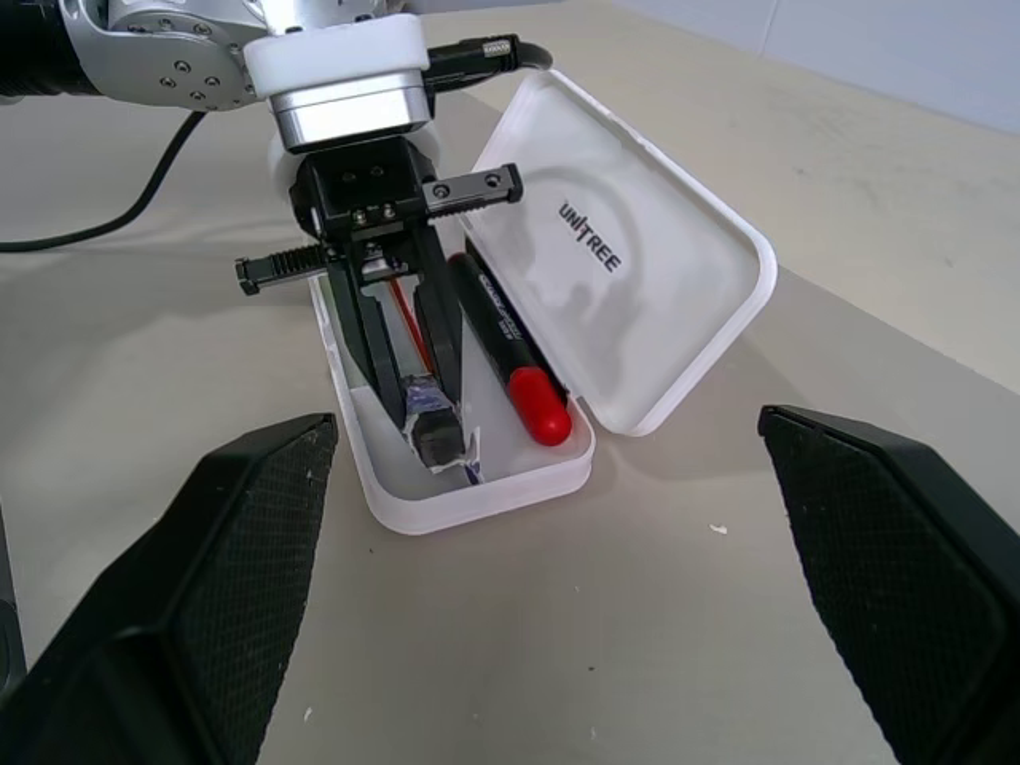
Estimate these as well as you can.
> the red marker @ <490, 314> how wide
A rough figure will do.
20 millimeters
